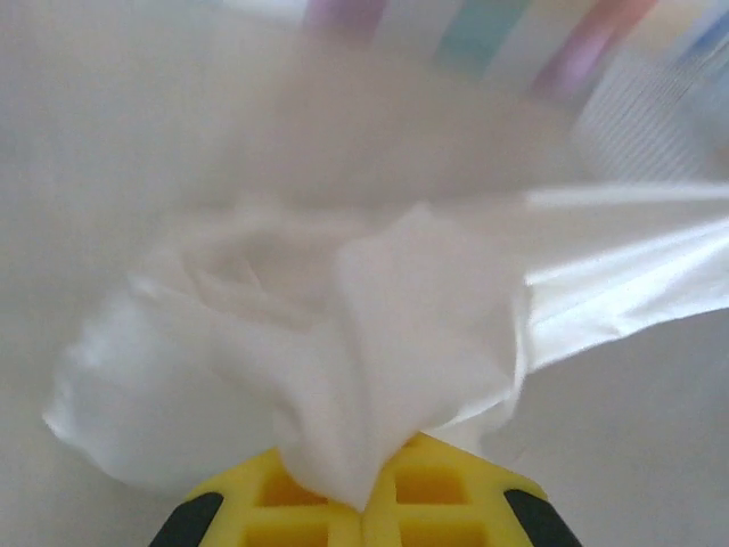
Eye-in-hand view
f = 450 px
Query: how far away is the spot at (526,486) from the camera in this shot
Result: About 0.064 m.
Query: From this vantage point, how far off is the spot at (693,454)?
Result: About 0.399 m.
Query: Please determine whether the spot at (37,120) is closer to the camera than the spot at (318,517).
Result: No.
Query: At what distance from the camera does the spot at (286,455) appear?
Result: About 0.074 m.
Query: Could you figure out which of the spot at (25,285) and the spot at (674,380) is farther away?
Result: The spot at (674,380).
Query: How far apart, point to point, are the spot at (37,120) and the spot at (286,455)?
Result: About 0.339 m.
